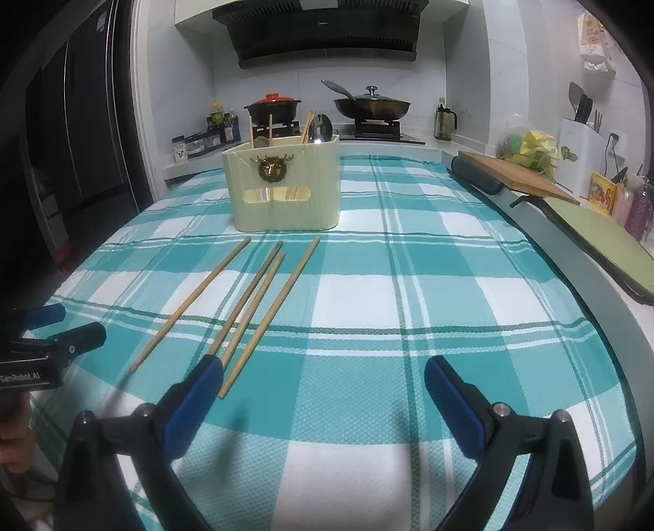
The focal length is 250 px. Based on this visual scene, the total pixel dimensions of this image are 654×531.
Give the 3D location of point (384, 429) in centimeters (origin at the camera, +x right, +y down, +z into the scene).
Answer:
(3.9, 9.4, 13.8)

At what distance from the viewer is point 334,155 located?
29.8 cm

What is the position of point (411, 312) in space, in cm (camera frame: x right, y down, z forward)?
(8.1, 2.7, 21.9)

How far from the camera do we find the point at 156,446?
48 mm

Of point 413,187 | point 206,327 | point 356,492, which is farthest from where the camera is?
point 413,187

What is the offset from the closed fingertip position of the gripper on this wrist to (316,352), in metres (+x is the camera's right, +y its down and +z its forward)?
(-0.006, 0.018, 0.063)

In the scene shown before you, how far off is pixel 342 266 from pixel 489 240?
0.235 metres

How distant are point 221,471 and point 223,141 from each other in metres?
1.342

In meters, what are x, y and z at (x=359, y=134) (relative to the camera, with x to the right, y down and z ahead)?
(0.145, -0.595, 0.875)

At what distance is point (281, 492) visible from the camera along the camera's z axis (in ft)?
0.350

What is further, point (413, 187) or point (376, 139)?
point (376, 139)

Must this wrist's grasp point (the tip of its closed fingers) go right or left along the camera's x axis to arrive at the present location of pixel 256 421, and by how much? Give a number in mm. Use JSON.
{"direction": "left", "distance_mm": 46}

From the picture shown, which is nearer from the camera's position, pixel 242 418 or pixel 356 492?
pixel 356 492

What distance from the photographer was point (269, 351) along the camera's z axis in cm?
19.4

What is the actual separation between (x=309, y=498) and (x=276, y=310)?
0.535 ft

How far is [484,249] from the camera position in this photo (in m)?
0.295

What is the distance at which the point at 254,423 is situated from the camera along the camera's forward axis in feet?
0.475

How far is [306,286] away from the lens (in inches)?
10.11

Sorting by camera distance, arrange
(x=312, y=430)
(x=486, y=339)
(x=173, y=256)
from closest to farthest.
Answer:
(x=312, y=430), (x=486, y=339), (x=173, y=256)

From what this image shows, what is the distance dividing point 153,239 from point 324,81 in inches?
25.92

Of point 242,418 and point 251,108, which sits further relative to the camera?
point 251,108

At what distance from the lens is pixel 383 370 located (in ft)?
0.573

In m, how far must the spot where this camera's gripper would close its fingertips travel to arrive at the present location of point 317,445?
0.065

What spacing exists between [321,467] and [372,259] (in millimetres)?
224

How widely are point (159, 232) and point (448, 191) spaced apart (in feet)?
2.002

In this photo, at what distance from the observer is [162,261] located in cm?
31.7

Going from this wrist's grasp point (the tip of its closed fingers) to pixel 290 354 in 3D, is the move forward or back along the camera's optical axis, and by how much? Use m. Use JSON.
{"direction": "forward", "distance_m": 0.062}
